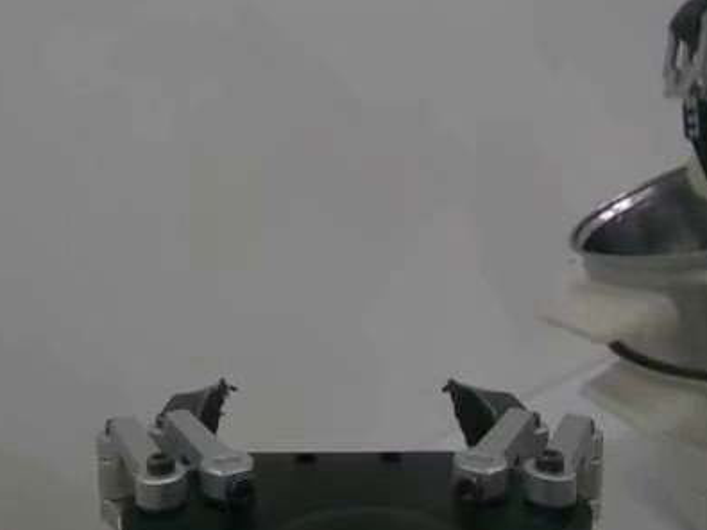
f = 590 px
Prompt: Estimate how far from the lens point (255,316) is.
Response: 26.4 inches

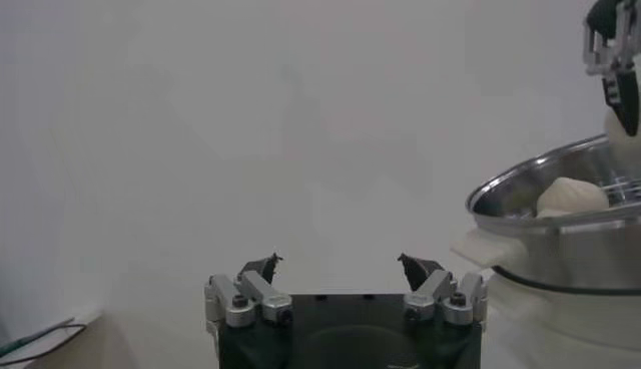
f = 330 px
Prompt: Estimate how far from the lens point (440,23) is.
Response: 25.7 inches

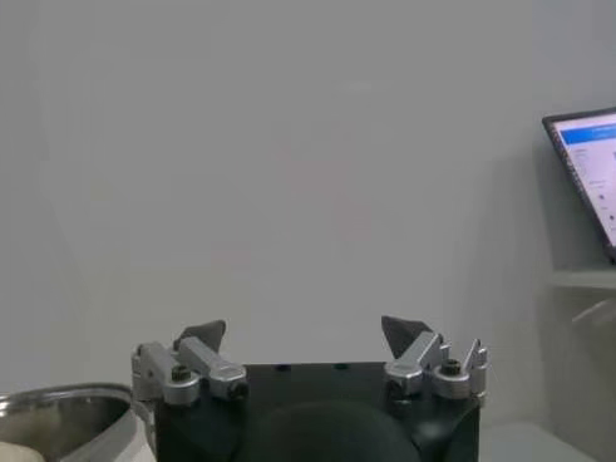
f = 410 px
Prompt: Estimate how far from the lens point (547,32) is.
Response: 29.2 inches

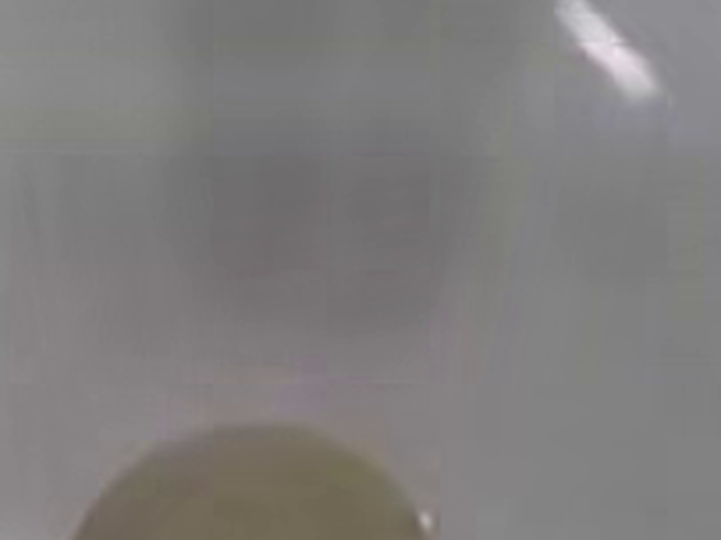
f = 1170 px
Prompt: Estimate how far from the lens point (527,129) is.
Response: 12.3 inches

